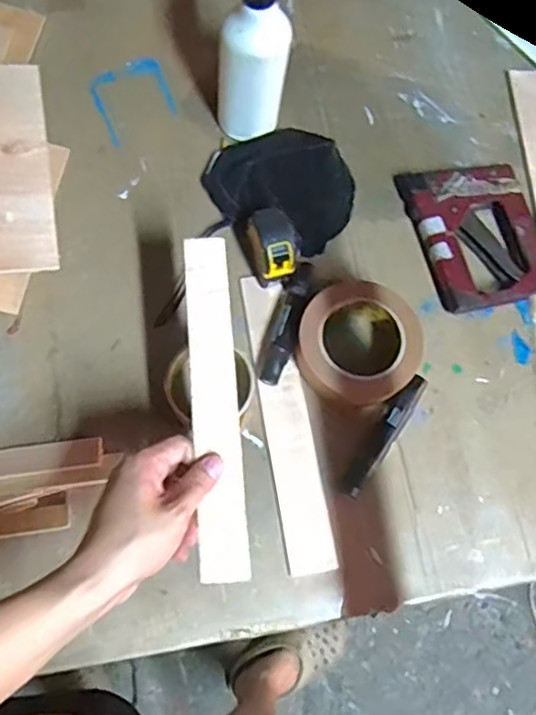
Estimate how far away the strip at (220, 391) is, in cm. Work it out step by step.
Edge pixels: (201, 238), (227, 585)
Real span: about 27.7 cm
Apparent span = sqrt((227 - 201)^2 + (585 - 238)^2) = 348 px
Focal length: about 630 px
Depth = focal length * real span / apparent span = 630 * 27.7 / 348 = 50.1 cm
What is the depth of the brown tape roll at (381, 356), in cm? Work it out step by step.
Edge pixels: (296, 349), (424, 349)
Real span: about 12.4 cm
Apparent span = 424 - 296 = 128 px
Depth = focal length * real span / apparent span = 630 * 12.4 / 128 = 61.0 cm
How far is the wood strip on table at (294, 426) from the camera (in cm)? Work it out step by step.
Edge pixels: (251, 276), (306, 577)
Real span: about 29.7 cm
Apparent span = sqrt((306 - 251)^2 + (577 - 276)^2) = 306 px
Depth = focal length * real span / apparent span = 630 * 29.7 / 306 = 61.1 cm
